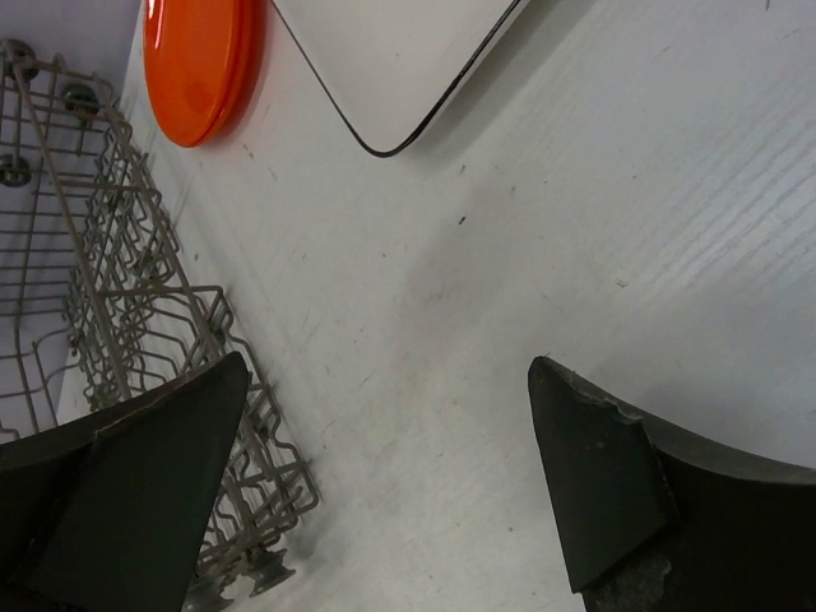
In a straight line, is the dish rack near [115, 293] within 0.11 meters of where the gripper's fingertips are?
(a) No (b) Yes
a
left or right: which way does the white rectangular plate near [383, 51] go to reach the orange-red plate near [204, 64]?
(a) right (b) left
b
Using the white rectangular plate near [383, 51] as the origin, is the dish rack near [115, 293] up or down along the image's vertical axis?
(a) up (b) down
b
